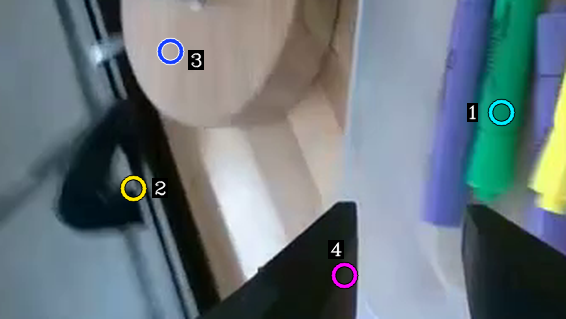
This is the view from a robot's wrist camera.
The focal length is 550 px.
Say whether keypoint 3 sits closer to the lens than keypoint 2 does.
Yes.
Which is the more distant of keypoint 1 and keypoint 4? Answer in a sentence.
Comparing how far keypoint 1 and keypoint 4 are from the camera, the farther is keypoint 1.
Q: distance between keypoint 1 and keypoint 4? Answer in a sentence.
The vector from keypoint 1 to keypoint 4 has a length of 13.8 centimetres.
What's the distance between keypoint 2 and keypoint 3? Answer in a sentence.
Keypoint 3 lies at a distance from keypoint 2 of about 10.1 centimetres.
